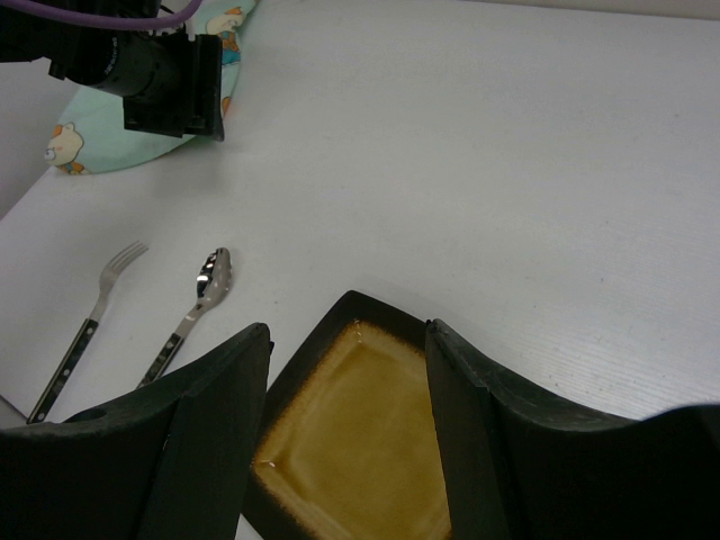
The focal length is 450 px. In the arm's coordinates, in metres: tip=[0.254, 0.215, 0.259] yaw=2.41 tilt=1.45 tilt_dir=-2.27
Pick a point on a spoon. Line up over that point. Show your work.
Spoon: at (216, 272)
Where the gripper would land: (431, 456)
Gap right in the image ~ -0.196 m
Gap up in the image ~ 0.180 m
Image right, in the arm's axes = (cos(yaw), sin(yaw)) = (cos(2.41), sin(2.41)) = (-0.744, 0.668)
Image up, in the arm's axes = (-sin(yaw), cos(yaw)) = (-0.668, -0.744)
Move = gap right * image right + gap up * image up = -0.196 * (-0.744, 0.668) + 0.180 * (-0.668, -0.744) = (0.026, -0.265) m
Goal = tip + move = (0.254, 0.215) + (0.026, -0.265) = (0.280, -0.050) m
Length of the move = sqrt(0.026**2 + (-0.265)**2) = 0.266 m
Lined up already (within 0.02 m)? 0.266 >= 0.02, so no
